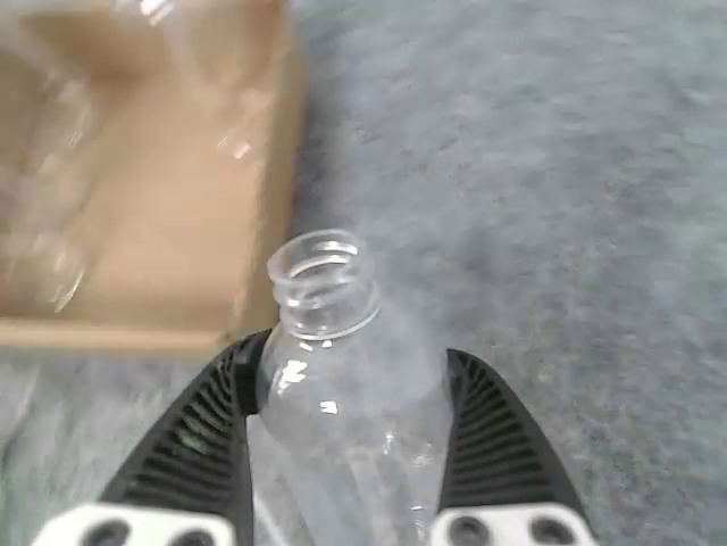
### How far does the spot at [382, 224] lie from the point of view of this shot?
24.9 cm

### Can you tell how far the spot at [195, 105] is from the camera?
29.0 cm

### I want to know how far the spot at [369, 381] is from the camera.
12.2 cm

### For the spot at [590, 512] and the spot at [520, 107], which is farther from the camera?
the spot at [520, 107]

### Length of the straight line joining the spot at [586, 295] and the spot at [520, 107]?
10.1 cm

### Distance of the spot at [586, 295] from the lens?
22.6 cm

